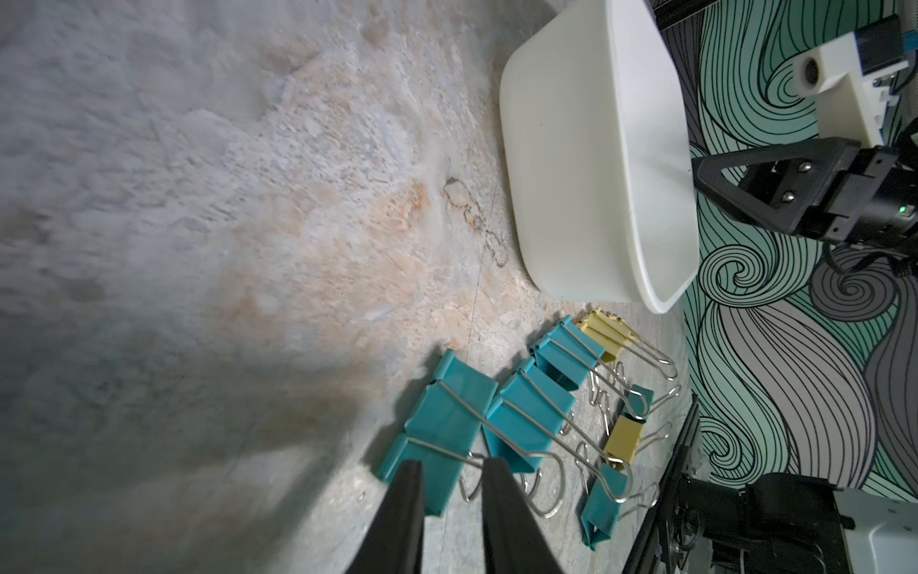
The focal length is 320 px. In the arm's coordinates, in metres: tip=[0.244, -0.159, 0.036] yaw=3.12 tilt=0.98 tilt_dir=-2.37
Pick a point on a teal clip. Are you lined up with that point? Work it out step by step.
Teal clip: pixel (447, 423)
Spot straight below the gripper: (398, 454)
Offset right in the picture ≈ 0.016 m
Offset up in the picture ≈ 0.009 m
Picture right, in the arm's axes = (cos(yaw), sin(yaw)) = (cos(3.12), sin(3.12)) = (-1.000, 0.022)
Picture up, in the arm's axes = (-sin(yaw), cos(yaw)) = (-0.022, -1.000)
Move = offset right × picture right + offset up × picture up = 0.016 × (-1.000, 0.022) + 0.009 × (-0.022, -1.000) = (-0.016, -0.009) m
Target = tip + move = (0.244, -0.159) + (-0.016, -0.009) = (0.228, -0.168) m
Distance to move = √((-0.016)² + (-0.009)²) = 0.018 m
Lined up (within 0.02 m)? 0.018 < 0.02, so yes
